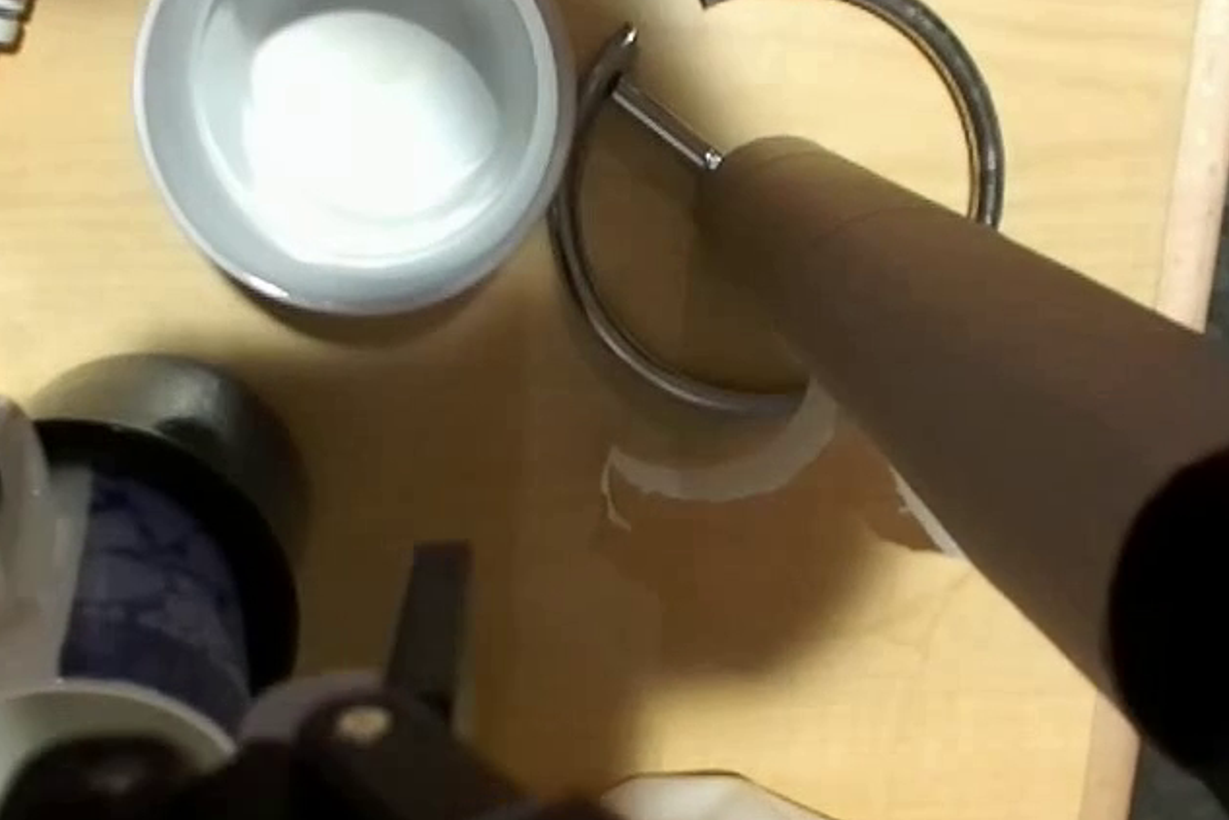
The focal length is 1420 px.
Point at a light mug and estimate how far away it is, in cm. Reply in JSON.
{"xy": [352, 65], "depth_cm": 38.9}
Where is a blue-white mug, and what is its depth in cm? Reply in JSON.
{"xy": [76, 642], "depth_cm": 29.1}
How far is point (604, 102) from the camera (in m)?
0.414
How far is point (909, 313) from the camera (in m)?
0.260
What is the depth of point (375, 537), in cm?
45.0
